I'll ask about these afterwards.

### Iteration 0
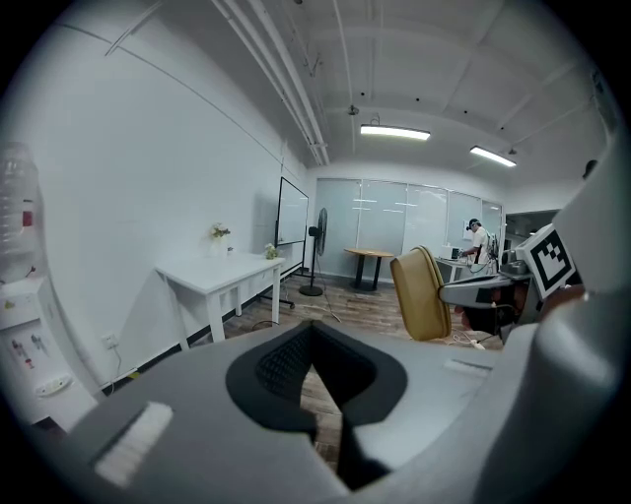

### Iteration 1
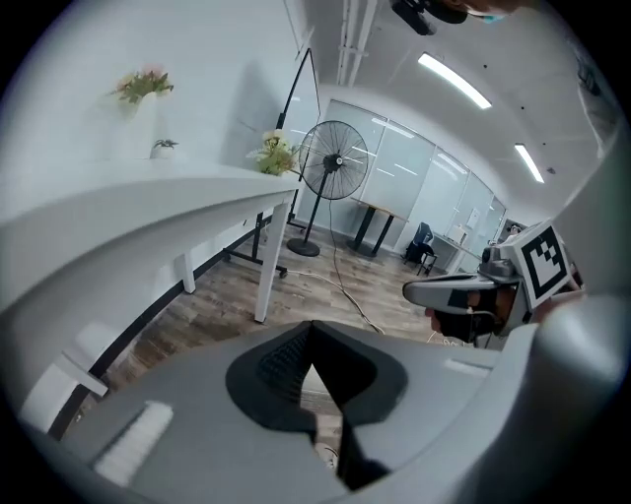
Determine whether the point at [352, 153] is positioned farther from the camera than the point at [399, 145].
no
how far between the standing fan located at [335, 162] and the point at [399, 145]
6.7 feet
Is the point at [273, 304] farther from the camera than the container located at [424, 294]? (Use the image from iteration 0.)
yes
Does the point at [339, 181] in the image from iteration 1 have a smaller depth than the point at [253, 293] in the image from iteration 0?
yes
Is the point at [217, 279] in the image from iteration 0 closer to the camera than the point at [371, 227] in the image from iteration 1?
yes
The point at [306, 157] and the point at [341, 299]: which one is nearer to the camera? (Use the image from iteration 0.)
the point at [341, 299]
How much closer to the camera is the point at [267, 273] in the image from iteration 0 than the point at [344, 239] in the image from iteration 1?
1.3 feet
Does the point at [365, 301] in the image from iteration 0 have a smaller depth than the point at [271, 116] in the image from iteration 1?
no
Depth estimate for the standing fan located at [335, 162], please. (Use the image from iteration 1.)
4.5 feet
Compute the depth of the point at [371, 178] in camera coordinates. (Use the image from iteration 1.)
8.5 feet
